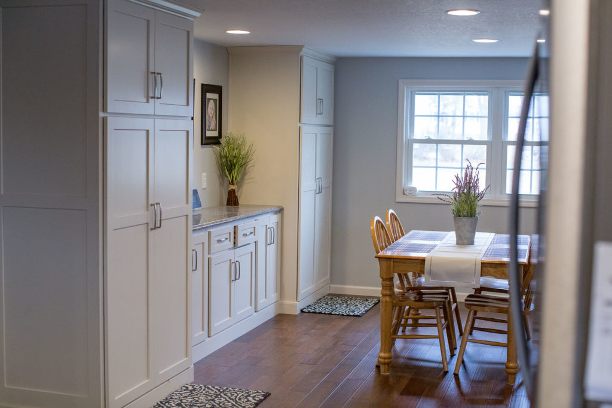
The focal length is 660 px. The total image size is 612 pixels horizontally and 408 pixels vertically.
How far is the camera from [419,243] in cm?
461

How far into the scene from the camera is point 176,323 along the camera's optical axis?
380cm

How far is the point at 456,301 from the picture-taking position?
4.90m

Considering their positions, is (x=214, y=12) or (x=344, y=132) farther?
(x=344, y=132)

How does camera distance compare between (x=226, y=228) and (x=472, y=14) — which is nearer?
(x=472, y=14)

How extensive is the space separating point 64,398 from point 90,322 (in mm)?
420

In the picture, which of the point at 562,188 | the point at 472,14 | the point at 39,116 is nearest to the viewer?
the point at 562,188

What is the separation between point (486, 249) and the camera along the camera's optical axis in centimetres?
429

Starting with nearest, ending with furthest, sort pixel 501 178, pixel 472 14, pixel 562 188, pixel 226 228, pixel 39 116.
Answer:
1. pixel 562 188
2. pixel 39 116
3. pixel 472 14
4. pixel 226 228
5. pixel 501 178

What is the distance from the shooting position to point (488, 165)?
20.4 ft

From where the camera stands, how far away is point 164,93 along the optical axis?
3.55 metres

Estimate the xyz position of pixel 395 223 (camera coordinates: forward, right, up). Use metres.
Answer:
(5.09, 0.69, -0.15)

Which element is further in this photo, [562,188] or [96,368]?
[96,368]

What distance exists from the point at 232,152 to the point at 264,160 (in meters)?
0.32

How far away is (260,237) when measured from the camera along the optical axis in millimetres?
5227

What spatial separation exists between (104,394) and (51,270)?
2.13ft

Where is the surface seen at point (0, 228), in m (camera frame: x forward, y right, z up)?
(3.21, -1.49, -0.12)

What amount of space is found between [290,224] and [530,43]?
7.84 feet

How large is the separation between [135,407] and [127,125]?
144cm

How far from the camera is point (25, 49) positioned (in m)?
3.10

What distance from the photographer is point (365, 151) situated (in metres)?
6.41

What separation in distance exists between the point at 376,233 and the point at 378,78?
8.15 ft

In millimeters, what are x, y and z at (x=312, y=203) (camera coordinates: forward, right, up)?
(5910, 61, 3)
